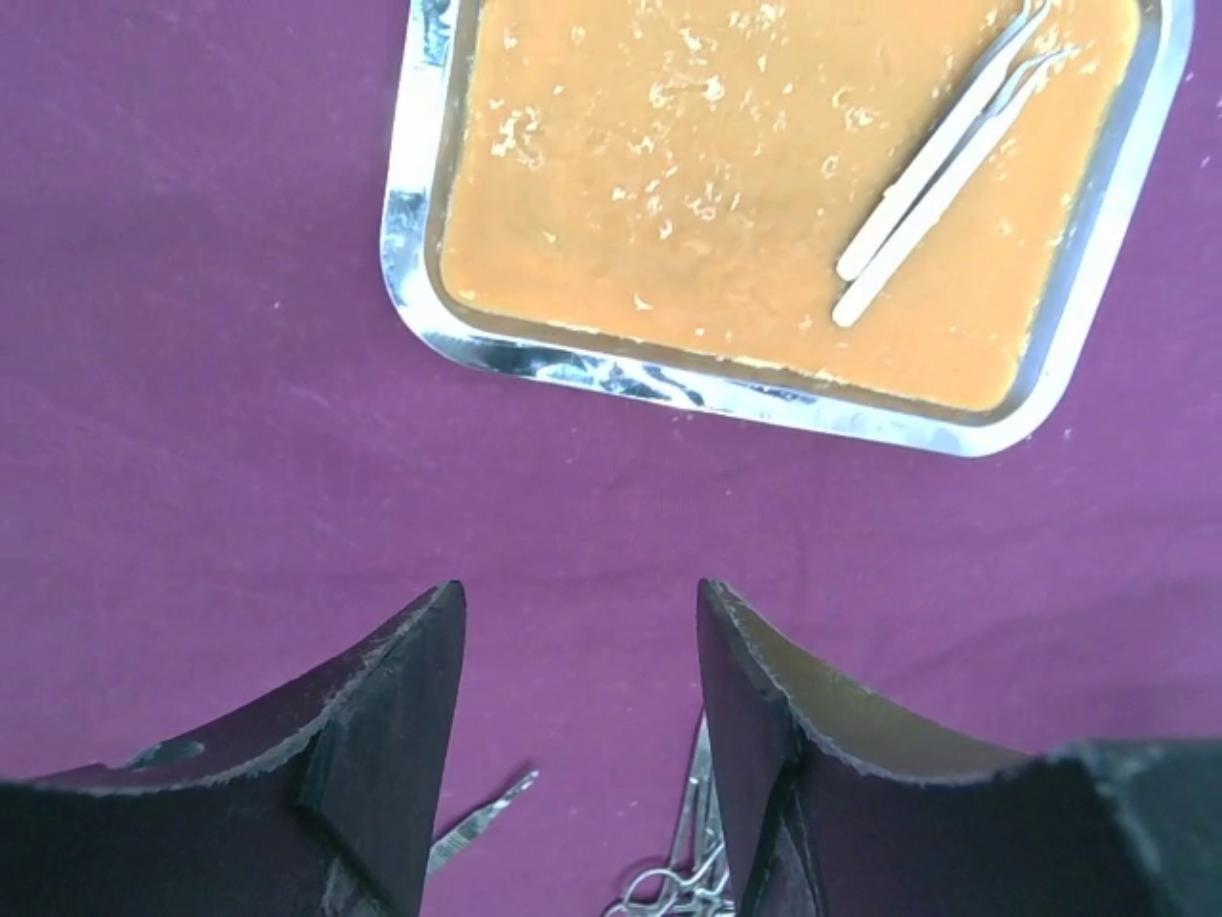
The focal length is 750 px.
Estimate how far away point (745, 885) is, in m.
0.10
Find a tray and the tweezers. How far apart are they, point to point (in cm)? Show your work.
Tray: at (485, 342), depth ≈ 24.3 cm
Tweezers: at (982, 115), depth ≈ 26.0 cm
Offset in the image plane ≈ 19.1 cm
Depth offset = 26.0 − 24.3 = 1.7 cm
Total distance = √(offset in the image plane² + depth offset²) = √(19.1² + 1.7²) = 19.2 cm
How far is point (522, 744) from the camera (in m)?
0.30
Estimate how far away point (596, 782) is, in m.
0.32
